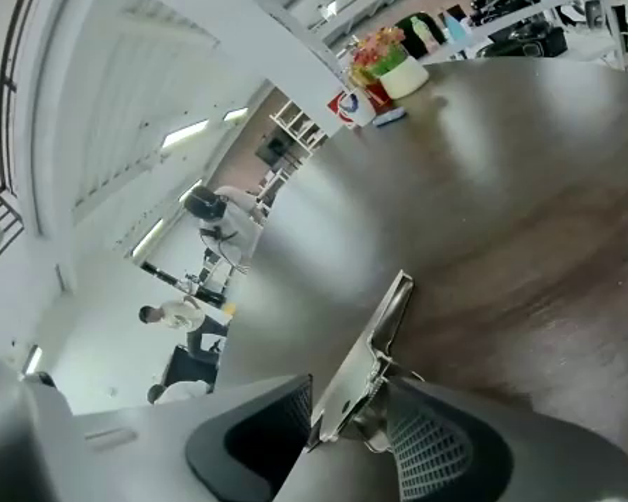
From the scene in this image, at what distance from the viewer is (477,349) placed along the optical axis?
87 millimetres

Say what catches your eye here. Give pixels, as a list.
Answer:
- clip [367,349]

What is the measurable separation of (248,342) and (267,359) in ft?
0.30

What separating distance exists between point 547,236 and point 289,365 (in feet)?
0.86

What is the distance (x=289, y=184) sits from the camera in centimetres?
90.8

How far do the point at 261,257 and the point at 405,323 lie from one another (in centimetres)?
48.5

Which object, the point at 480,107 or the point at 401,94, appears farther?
the point at 401,94

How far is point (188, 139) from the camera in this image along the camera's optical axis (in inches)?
145.54

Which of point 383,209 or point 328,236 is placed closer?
point 383,209

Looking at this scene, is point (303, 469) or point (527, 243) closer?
point (527, 243)

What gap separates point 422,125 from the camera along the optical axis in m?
0.30

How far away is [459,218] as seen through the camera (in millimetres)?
150

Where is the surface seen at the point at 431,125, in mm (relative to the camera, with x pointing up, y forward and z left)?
(202, 278, -172)

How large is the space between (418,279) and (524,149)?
0.16 metres

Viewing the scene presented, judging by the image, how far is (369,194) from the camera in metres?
0.30

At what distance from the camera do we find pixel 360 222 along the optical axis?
0.27 metres

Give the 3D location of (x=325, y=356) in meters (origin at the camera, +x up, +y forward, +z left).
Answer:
(-0.099, 0.183, -0.009)

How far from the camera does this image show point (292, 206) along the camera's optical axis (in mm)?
621
